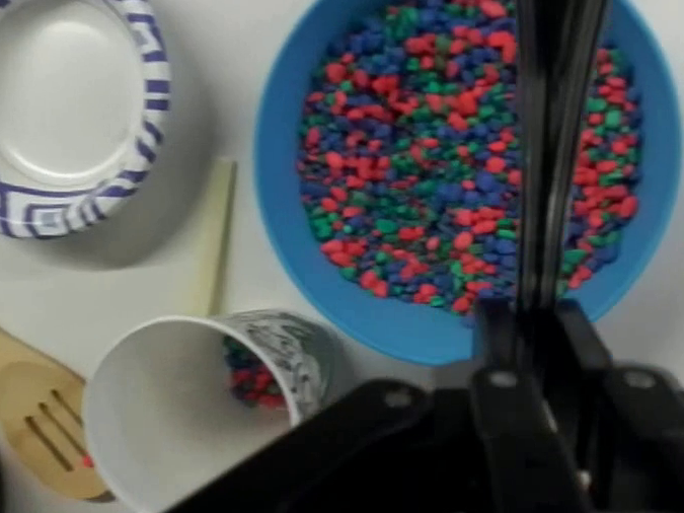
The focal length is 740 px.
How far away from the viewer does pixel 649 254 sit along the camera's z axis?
288 mm

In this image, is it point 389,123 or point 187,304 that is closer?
point 389,123

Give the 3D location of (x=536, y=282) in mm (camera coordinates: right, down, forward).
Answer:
(40, 5, 150)

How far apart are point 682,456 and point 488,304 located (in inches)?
2.77

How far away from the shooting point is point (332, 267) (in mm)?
341

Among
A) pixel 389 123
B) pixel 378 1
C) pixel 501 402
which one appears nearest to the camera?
pixel 501 402

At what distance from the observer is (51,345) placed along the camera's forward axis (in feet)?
1.42

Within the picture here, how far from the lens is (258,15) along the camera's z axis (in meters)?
0.39

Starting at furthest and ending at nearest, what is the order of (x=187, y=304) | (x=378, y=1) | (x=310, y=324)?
(x=187, y=304) > (x=310, y=324) > (x=378, y=1)

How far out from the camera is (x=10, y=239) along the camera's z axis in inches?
17.03

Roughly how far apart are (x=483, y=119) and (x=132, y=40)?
0.19 m

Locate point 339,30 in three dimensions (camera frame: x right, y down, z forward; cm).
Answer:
(0.0, -9.7, 32.6)

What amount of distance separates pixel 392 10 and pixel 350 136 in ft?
0.19

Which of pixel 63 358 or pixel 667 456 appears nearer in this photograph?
pixel 667 456

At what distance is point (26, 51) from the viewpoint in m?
0.42

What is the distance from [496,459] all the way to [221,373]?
30.0 centimetres

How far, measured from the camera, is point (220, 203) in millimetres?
397

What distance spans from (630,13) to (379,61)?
0.10m

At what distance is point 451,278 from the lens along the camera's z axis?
1.130 feet

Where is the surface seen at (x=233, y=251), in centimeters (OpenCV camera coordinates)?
(-5.7, -0.2, 40.1)

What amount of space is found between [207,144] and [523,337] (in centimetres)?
28.2

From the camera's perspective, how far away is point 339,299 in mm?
331

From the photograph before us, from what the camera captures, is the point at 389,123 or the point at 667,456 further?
the point at 389,123
